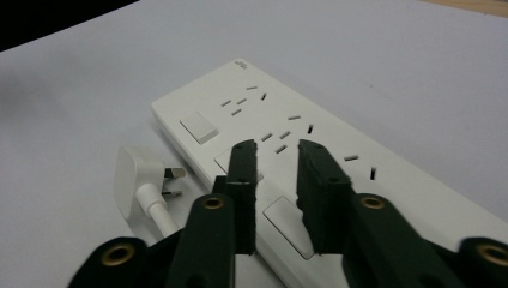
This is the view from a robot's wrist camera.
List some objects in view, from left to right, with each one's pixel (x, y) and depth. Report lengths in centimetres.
white power plug: [139, 173], 13.2 cm
white power strip: [235, 102], 18.0 cm

